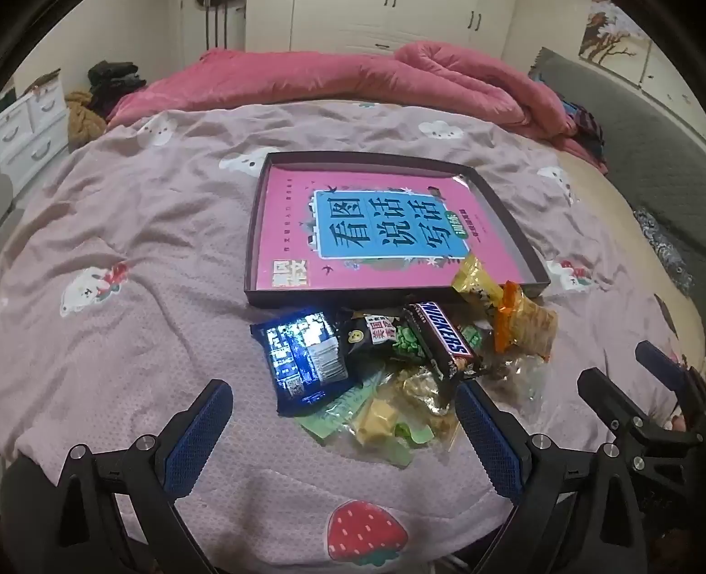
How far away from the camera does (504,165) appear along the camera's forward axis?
16.71 inches

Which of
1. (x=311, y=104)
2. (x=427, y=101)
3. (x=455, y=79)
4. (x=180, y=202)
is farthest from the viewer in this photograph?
(x=455, y=79)

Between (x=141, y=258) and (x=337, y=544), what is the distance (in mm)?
314

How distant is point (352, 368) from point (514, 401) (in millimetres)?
142

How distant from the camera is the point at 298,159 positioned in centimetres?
34.0

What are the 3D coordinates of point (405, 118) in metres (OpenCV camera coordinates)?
(0.106, -0.335, 0.480)

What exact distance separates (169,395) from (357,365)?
0.143 m

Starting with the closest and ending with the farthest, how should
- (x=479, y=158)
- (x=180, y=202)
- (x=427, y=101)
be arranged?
(x=180, y=202) → (x=479, y=158) → (x=427, y=101)

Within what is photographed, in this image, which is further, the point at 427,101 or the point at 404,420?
the point at 427,101

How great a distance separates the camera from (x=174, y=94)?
0.458 metres

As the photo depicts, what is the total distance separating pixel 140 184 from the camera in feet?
0.924

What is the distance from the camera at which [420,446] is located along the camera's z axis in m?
0.169

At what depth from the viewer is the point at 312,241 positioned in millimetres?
274

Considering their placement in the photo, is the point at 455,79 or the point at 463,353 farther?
the point at 455,79

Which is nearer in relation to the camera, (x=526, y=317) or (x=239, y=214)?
(x=526, y=317)

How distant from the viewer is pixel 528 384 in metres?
0.181

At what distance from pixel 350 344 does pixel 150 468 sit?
0.481 ft

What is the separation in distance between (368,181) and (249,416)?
12.14 inches

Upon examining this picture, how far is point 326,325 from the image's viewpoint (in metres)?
0.197

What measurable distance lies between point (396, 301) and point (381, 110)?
471mm

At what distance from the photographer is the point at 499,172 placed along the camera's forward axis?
412mm

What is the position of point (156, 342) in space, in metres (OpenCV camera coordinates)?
(-0.158, 0.043, 0.181)

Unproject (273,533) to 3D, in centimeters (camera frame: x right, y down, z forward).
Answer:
(-5.1, 15.9, 12.4)
